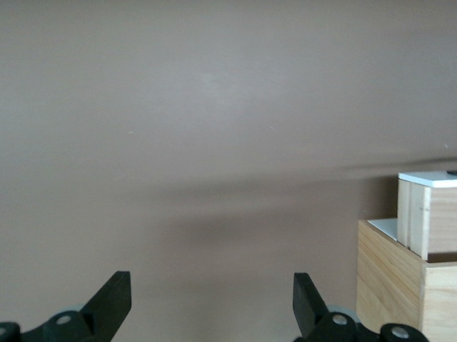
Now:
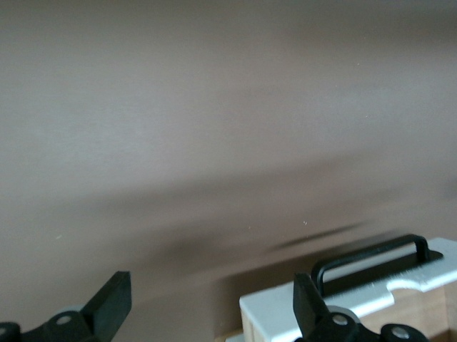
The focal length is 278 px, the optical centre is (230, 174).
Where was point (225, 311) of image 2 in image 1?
[368, 202]
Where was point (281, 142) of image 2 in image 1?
[437, 75]
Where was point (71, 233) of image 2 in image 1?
[277, 126]
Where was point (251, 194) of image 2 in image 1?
[403, 116]
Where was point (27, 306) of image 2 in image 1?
[248, 167]
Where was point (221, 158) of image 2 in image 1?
[384, 84]
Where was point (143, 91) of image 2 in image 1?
[335, 30]
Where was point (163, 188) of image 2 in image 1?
[339, 103]
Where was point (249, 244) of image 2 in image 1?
[395, 155]
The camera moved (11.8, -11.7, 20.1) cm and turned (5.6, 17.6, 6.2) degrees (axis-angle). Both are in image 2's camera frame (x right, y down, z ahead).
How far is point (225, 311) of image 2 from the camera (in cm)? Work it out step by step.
In image 1: (368, 202)
Lens distortion: small
With the camera's turn undone = (368, 202) rotated by (-5.6, -17.6, -6.2) degrees = (277, 216)
Shift in y = 216 − 311 = -95 px
Pixels from centre = 216 − 174 = 42 px
Depth = (focal length × move down − pixels from centre × move ahead) ÷ shift = (278 × (-11.7) − 42 × 20.1) ÷ (-95) = (-3252.6 − 844.2) ÷ (-95) = -4096.8 ÷ (-95) = 43.1 cm
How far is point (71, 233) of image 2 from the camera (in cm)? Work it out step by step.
In image 1: (277, 126)
Lens distortion: small
With the camera's turn undone = (277, 126) rotated by (-5.6, -17.6, -6.2) degrees = (187, 154)
Shift in x = 187 − 71 = 116 px
Pixels from centre = 187 − 230 = -43 px
Depth = (focal length × move right − pixels from centre × move ahead) ÷ shift = (278 × 11.8 − (-43) × 20.1) ÷ 116 = (3280.4 − (-864.3)) ÷ 116 = 4144.7 ÷ 116 = 35.7 cm
